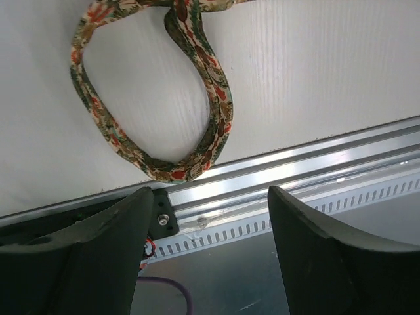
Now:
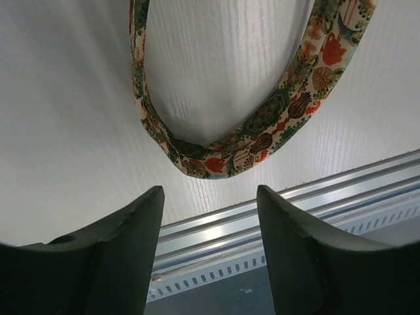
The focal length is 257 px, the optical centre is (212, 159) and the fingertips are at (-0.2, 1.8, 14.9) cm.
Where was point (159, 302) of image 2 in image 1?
[198, 255]
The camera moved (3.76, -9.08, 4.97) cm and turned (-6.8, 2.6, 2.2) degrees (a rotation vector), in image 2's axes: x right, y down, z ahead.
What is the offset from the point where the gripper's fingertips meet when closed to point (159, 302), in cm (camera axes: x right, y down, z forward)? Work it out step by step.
In image 1: (198, 255)
Lens distortion: small
Without the rotation = (198, 255) rotated by (6.8, -2.6, -2.2) degrees = (190, 222)
Disparity in y = 222 − 302 = -80 px
Pixels from centre = 222 − 159 = 63 px
Depth = (focal length × move down − pixels from centre × move ahead) / disparity = (257 × (-9.08) − 63 × 4.97) / (-80) = (-2333.56 − 313.11) / (-80) = -2646.67 / (-80) = 33.1 cm
Right of the camera ≈ -6.9 cm
Down from the camera ≈ 18.7 cm
From the fingertips = (right, down, depth) − fingertips = (-6.9, 18.7, 33.1) − (-0.2, 1.8, 14.9) = (-6.7, 16.9, 18.2) cm
Between the fingers? no
